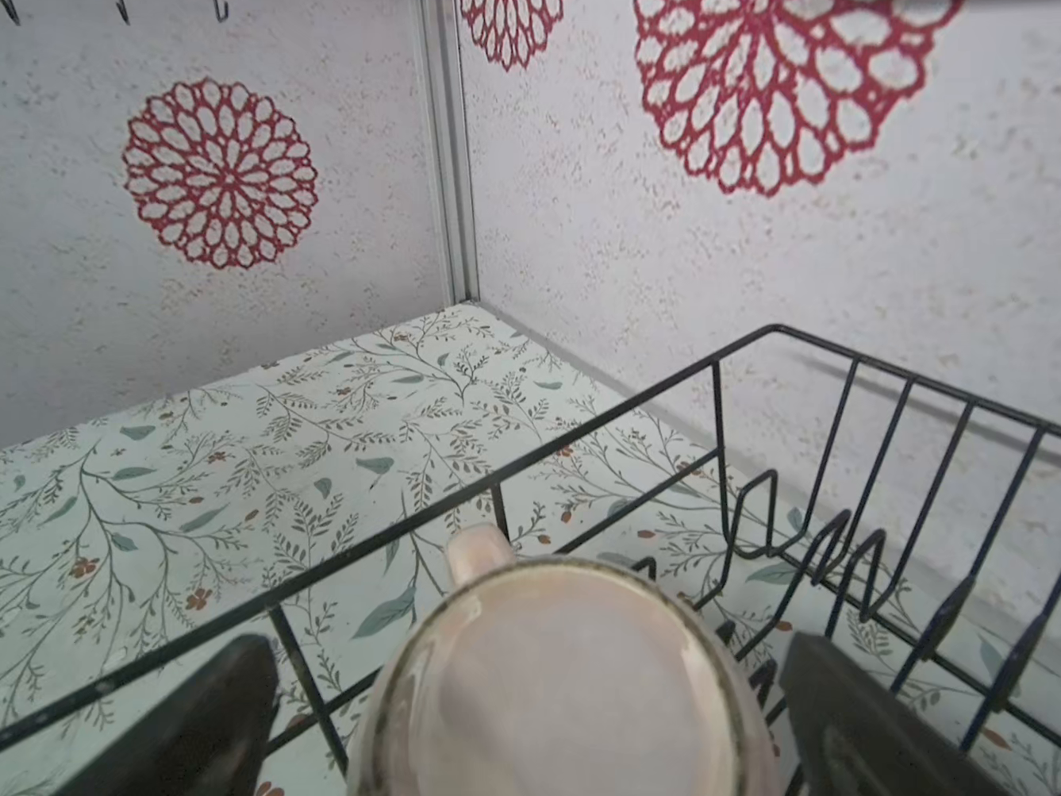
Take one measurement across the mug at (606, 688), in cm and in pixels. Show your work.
Physical span: about 7.9 cm
Edge pixels: (374, 688), (750, 688)
Apparent span = 750 - 374 = 376 px
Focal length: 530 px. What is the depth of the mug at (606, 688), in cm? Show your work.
Distance from the camera = focal length * physical span / apparent span = 530 * 7.9 / 376 = 11.1 cm
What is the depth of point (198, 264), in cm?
54.5
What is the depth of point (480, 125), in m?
0.60
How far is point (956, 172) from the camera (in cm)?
26.9
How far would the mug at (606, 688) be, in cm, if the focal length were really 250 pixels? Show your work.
Distance from the camera = focal length * physical span / apparent span = 250 * 7.9 / 376 = 5.3 cm
